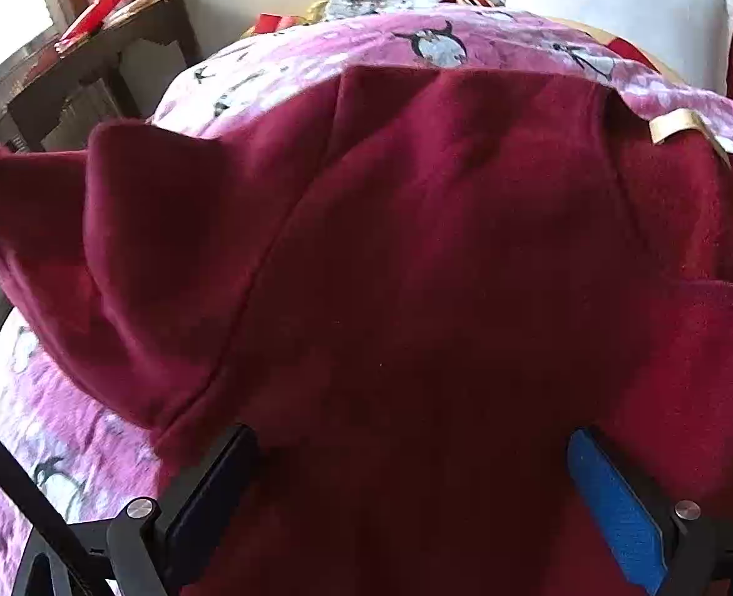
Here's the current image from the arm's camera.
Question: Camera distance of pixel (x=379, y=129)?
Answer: 13.8 cm

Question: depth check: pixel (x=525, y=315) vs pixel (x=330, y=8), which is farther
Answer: pixel (x=330, y=8)

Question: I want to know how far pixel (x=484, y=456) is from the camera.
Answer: 9.6 cm

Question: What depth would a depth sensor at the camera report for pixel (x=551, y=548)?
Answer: 8.1 cm

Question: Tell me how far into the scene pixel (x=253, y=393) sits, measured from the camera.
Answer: 11.3 cm

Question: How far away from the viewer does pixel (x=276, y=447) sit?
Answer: 10.7 cm

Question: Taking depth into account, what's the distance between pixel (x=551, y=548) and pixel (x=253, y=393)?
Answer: 10.0 cm

